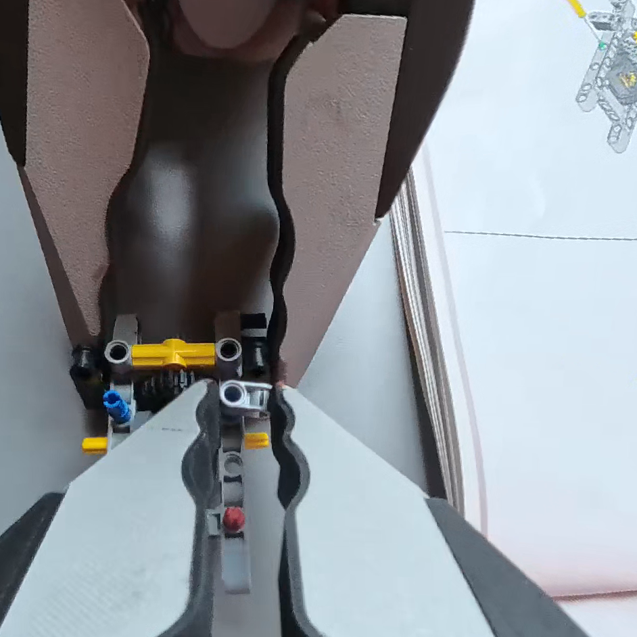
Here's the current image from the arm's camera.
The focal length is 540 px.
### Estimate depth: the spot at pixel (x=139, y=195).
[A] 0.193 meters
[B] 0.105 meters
A

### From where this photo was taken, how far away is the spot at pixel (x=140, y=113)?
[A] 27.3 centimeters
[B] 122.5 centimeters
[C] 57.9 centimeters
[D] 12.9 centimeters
D

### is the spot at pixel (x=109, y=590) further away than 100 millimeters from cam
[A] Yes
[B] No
B

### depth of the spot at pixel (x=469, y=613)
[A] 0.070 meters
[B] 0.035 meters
A

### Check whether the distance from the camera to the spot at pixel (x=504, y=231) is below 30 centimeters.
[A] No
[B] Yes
B

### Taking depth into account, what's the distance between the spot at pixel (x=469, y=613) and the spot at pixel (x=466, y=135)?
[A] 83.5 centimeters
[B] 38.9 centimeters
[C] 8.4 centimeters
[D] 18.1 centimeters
D

